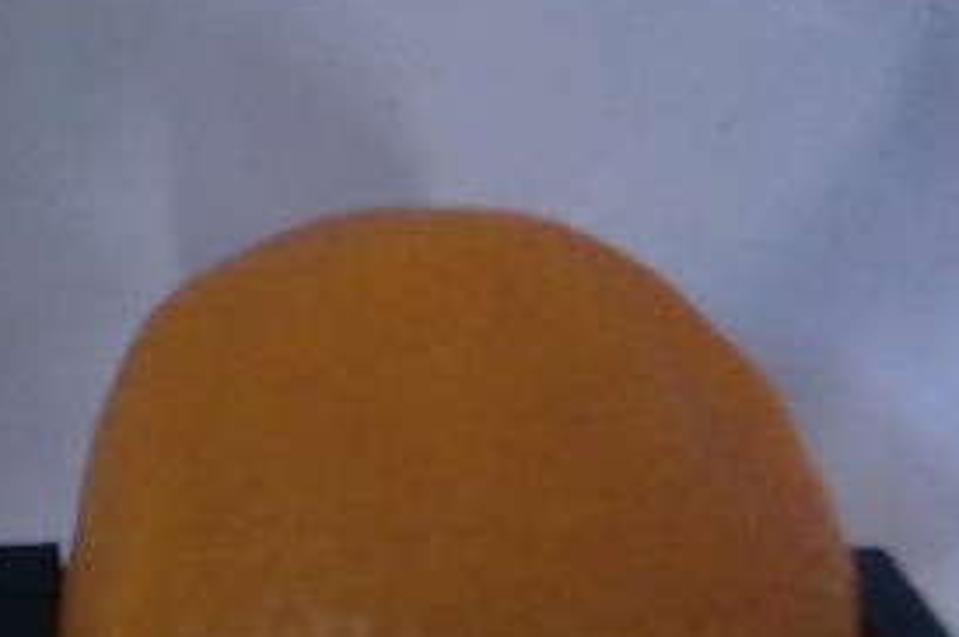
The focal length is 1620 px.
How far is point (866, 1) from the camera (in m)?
0.162
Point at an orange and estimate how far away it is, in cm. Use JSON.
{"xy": [460, 617], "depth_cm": 11.2}
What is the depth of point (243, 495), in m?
0.121
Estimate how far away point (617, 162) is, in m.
0.172
